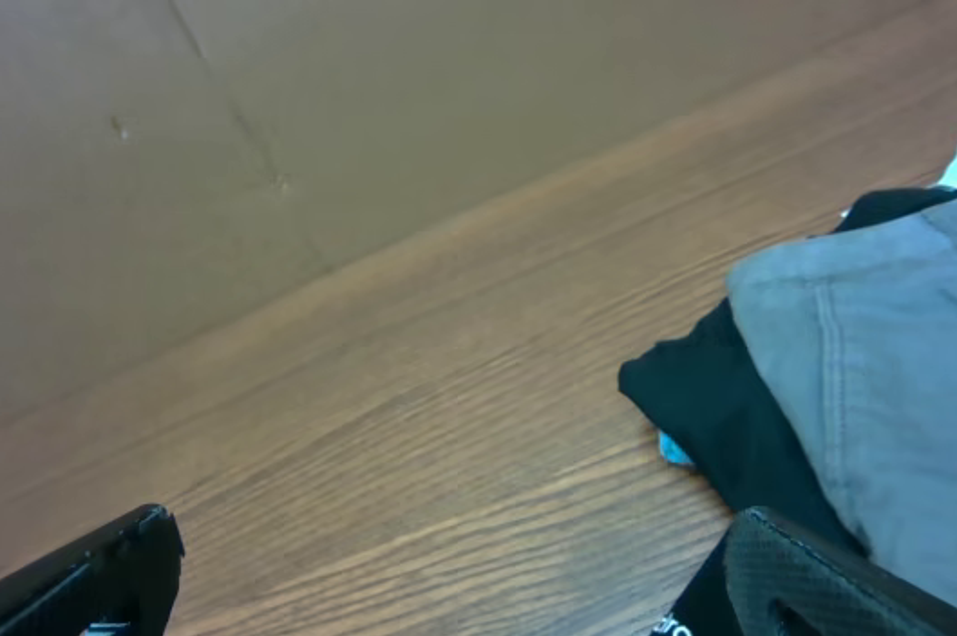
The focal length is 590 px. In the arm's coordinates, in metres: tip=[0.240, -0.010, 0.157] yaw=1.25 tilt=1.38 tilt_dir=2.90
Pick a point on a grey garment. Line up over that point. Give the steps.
Grey garment: pixel (910, 344)
Going straight down, the gripper lands: below the picture
Offset right in the picture ≈ 0.150 m
Offset up in the picture ≈ 0.135 m
Picture right, in the arm's axes = (cos(yaw), sin(yaw)) = (cos(1.25), sin(1.25)) = (0.315, 0.949)
Picture up, in the arm's axes = (-sin(yaw), cos(yaw)) = (-0.949, 0.315)
Move = offset right × picture right + offset up × picture up = 0.150 × (0.315, 0.949) + 0.135 × (-0.949, 0.315) = (-0.081, 0.185) m
Goal = tip + move = (0.240, -0.010) + (-0.081, 0.185) = (0.159, 0.175) m
Distance to move = √((-0.081)² + 0.185²) = 0.202 m
Lined up before the move (within 0.02 m)? 0.202 ≥ 0.02, so no
